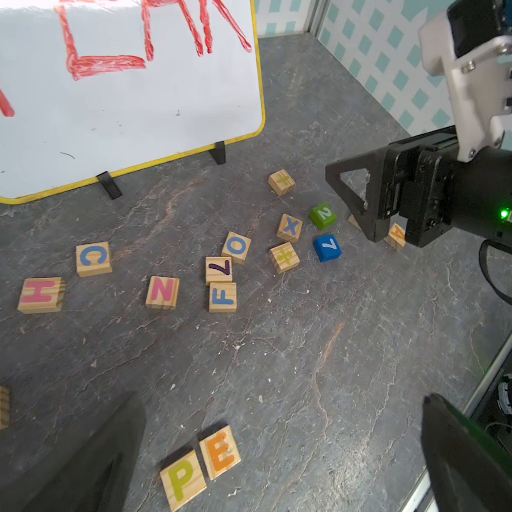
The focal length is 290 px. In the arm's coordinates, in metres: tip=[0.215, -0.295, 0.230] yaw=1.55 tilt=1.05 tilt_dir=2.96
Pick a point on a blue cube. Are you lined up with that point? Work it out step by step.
Blue cube: pixel (325, 244)
Spot straight below the gripper: (218, 429)
Gap right in the picture ≈ 0.123 m
Gap up in the picture ≈ 0.208 m
Picture right, in the arm's axes = (cos(yaw), sin(yaw)) = (cos(1.55), sin(1.55)) = (0.021, 1.000)
Picture up, in the arm's axes = (-sin(yaw), cos(yaw)) = (-1.000, 0.021)
Move = gap right · picture right + gap up · picture up = 0.123 · (0.021, 1.000) + 0.208 · (-1.000, 0.021) = (-0.205, 0.127) m
Target = tip + move = (0.215, -0.295) + (-0.205, 0.127) = (0.010, -0.168) m
Distance to move = √((-0.205)² + 0.127²) = 0.241 m
Lined up (within 0.02 m)? 0.241 ≥ 0.02, so no
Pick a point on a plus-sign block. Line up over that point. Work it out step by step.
Plus-sign block: pixel (289, 231)
Spot straight below the gripper: (218, 429)
Gap right in the picture ≈ 0.070 m
Gap up in the picture ≈ 0.218 m
Picture right, in the arm's axes = (cos(yaw), sin(yaw)) = (cos(1.55), sin(1.55)) = (0.021, 1.000)
Picture up, in the arm's axes = (-sin(yaw), cos(yaw)) = (-1.000, 0.021)
Move = gap right · picture right + gap up · picture up = 0.070 · (0.021, 1.000) + 0.218 · (-1.000, 0.021) = (-0.217, 0.075) m
Target = tip + move = (0.215, -0.295) + (-0.217, 0.075) = (-0.002, -0.220) m
Distance to move = √((-0.217)² + 0.075²) = 0.230 m
Already lined up (within 0.02 m)? 0.230 ≥ 0.02, so no
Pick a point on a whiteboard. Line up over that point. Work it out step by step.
Whiteboard: pixel (64, 91)
Spot straight below the gripper: (218, 429)
Gap right in the picture ≈ -0.196 m
Gap up in the picture ≈ 0.273 m
Picture right, in the arm's axes = (cos(yaw), sin(yaw)) = (cos(1.55), sin(1.55)) = (0.021, 1.000)
Picture up, in the arm's axes = (-sin(yaw), cos(yaw)) = (-1.000, 0.021)
Move = gap right · picture right + gap up · picture up = -0.196 · (0.021, 1.000) + 0.273 · (-1.000, 0.021) = (-0.277, -0.190) m
Target = tip + move = (0.215, -0.295) + (-0.277, -0.190) = (-0.062, -0.485) m
Distance to move = √((-0.277)² + (-0.190)²) = 0.336 m
Already lined up (within 0.02 m)? 0.336 ≥ 0.02, so no
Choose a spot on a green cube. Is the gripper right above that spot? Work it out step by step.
Green cube: pixel (323, 216)
Spot straight below the gripper: (218, 429)
Gap right in the picture ≈ 0.122 m
Gap up in the picture ≈ 0.252 m
Picture right, in the arm's axes = (cos(yaw), sin(yaw)) = (cos(1.55), sin(1.55)) = (0.021, 1.000)
Picture up, in the arm's axes = (-sin(yaw), cos(yaw)) = (-1.000, 0.021)
Move = gap right · picture right + gap up · picture up = 0.122 · (0.021, 1.000) + 0.252 · (-1.000, 0.021) = (-0.249, 0.127) m
Target = tip + move = (0.215, -0.295) + (-0.249, 0.127) = (-0.034, -0.168) m
Distance to move = √((-0.249)² + 0.127²) = 0.280 m
Lined up (within 0.02 m)? 0.280 ≥ 0.02, so no
